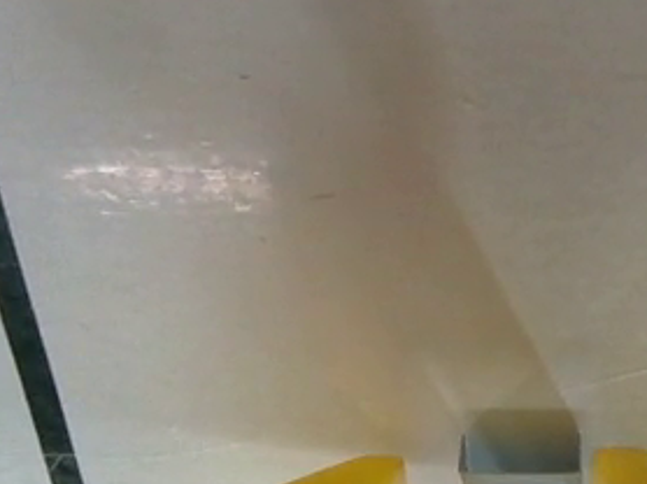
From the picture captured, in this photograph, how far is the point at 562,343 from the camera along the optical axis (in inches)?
3.58

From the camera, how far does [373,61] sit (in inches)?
3.12

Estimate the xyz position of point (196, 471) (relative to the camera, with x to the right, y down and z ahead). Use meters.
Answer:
(-0.014, 0.026, 0.111)

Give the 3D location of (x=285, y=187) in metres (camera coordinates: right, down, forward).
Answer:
(-0.003, -0.005, 0.088)

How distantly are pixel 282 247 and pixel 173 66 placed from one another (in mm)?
20

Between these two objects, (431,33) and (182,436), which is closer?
(431,33)

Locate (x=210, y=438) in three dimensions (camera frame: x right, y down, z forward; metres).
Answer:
(-0.012, 0.022, 0.108)

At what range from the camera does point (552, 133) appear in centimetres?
7.9

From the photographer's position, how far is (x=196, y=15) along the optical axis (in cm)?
8.1

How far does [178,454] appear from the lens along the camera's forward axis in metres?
0.111

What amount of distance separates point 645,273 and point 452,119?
0.079 ft

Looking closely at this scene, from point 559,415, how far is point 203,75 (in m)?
0.050

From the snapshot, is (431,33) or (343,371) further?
(343,371)

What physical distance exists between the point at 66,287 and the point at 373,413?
3.4 cm

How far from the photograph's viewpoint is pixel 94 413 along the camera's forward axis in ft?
0.360

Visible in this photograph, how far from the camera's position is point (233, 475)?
0.363ft

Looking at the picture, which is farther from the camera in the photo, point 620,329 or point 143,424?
point 143,424

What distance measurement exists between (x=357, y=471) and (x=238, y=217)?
2.6 centimetres

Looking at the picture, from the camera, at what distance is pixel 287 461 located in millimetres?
108

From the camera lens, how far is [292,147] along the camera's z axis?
0.086 meters
